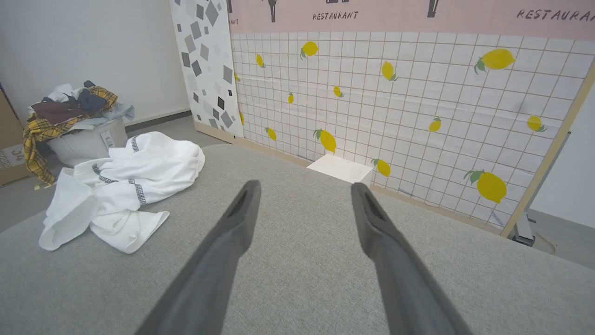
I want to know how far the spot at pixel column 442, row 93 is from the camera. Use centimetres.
Somewhere near 68.3 cm.
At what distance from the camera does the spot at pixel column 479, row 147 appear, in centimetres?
The camera is 67.7 cm from the spot at pixel column 479, row 147.
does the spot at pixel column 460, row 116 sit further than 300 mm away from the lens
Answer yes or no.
Yes.
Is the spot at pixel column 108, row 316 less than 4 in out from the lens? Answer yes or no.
No.
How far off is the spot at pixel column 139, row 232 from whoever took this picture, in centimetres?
29.9 cm.
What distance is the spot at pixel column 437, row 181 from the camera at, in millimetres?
Looks like 794 mm.
